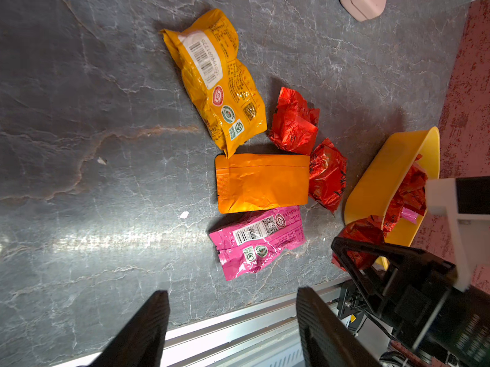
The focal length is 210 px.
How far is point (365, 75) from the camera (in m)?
0.329
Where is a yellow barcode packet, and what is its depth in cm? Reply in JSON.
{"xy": [220, 86], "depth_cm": 16.6}
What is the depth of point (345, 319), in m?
0.432
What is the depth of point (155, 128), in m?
0.169
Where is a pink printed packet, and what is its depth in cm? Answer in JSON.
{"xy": [250, 242], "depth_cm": 21.6}
